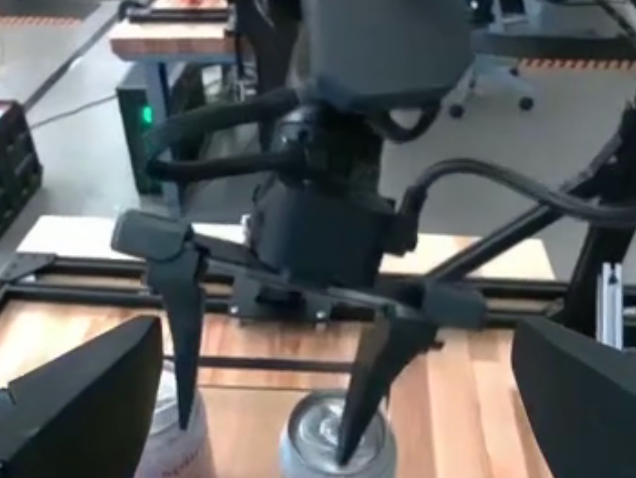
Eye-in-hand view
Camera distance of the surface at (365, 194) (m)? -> 0.246 meters
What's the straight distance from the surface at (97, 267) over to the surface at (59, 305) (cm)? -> 7.4 centimeters
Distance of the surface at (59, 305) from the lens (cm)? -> 76.8 centimeters
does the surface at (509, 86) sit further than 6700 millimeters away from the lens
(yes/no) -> no
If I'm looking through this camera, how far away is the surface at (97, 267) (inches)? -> 31.9 inches
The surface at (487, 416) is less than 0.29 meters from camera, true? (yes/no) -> no
